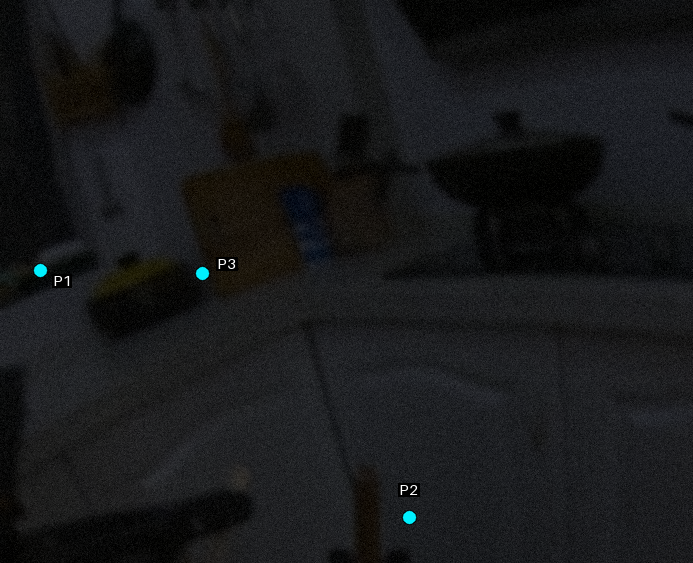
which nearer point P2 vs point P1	point P2
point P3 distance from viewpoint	1140 mm
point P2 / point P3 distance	682 mm
